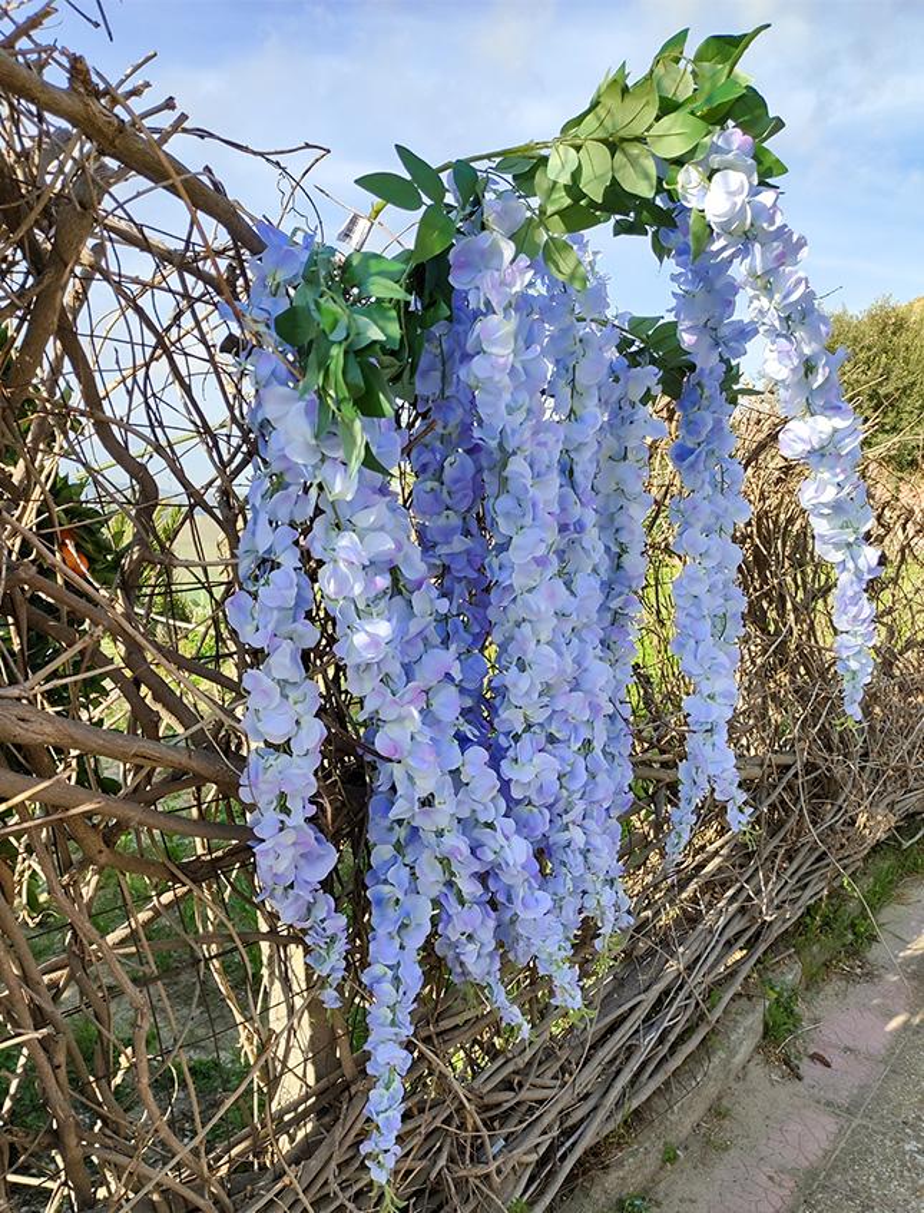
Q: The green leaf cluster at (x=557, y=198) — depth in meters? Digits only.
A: 1.52
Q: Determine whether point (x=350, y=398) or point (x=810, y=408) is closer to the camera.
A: point (x=350, y=398)
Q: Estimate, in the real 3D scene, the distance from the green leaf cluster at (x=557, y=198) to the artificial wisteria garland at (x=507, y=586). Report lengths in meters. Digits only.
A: 0.40
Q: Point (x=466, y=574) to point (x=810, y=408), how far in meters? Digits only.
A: 0.41
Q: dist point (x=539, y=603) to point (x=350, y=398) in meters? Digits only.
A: 0.30
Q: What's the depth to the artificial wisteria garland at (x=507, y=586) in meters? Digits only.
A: 1.53
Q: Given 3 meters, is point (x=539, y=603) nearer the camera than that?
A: yep
